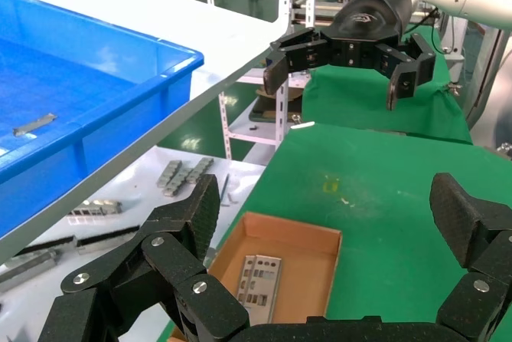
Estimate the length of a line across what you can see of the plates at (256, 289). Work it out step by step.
True size: about 6.1 cm
Edges: (238, 286), (275, 293)
Size in the image = sqrt((275 - 238)^2 + (293 - 286)^2) = 38 px
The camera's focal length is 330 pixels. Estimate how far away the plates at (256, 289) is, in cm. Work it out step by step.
Distance from the camera = focal length * true size / size in the image = 330 * 6.1 / 38 = 53.0 cm
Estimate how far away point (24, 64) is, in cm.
45.1
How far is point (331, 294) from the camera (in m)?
0.526
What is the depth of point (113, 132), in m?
0.324
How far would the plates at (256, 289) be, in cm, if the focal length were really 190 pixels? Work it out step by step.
Distance from the camera = focal length * true size / size in the image = 190 * 6.1 / 38 = 30.5 cm
